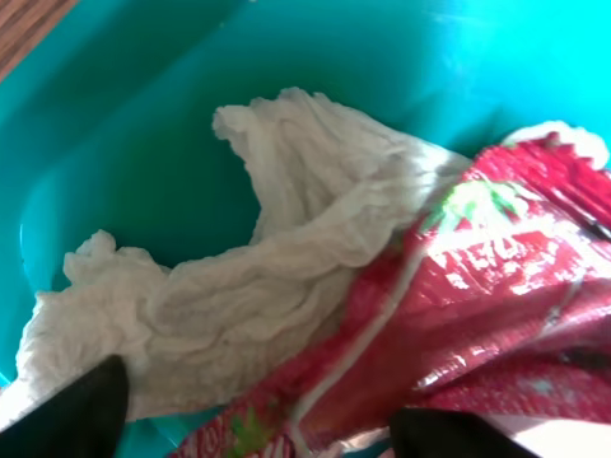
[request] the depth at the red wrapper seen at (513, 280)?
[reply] 6.7 centimeters
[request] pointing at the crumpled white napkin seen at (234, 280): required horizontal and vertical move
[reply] 0.4 centimeters to the left, 2.5 centimeters up
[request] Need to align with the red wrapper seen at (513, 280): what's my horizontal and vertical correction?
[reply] 4.3 centimeters to the right, 3.5 centimeters up
